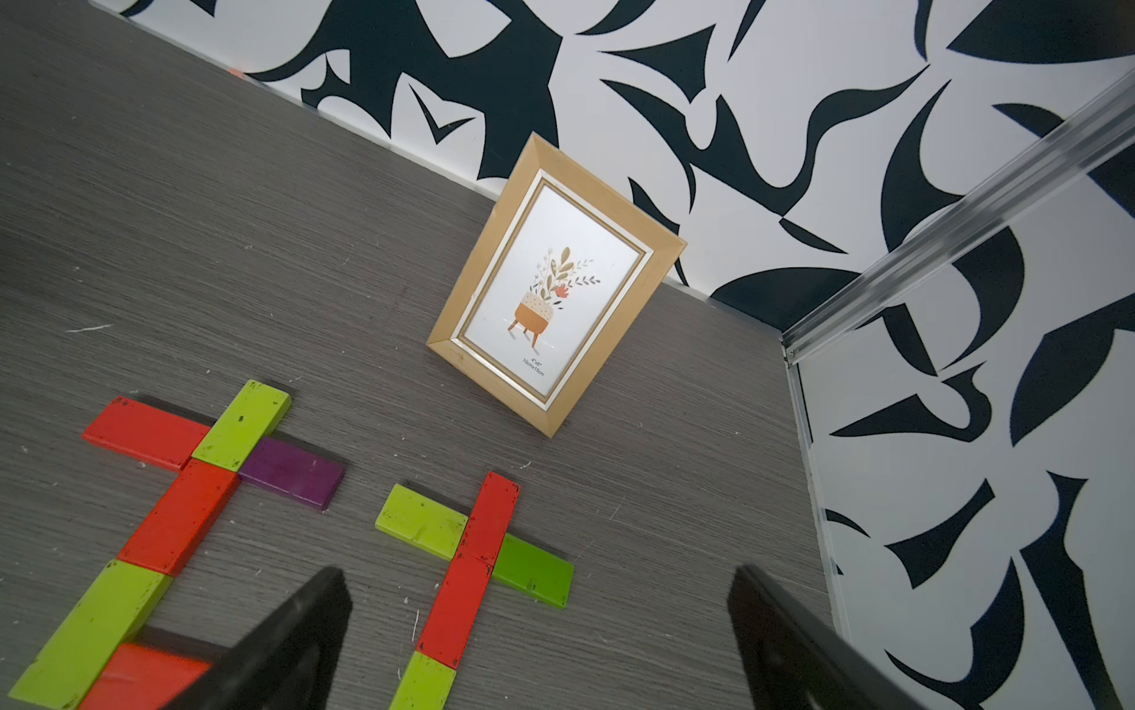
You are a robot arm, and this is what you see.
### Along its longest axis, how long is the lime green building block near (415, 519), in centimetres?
5.9 cm.

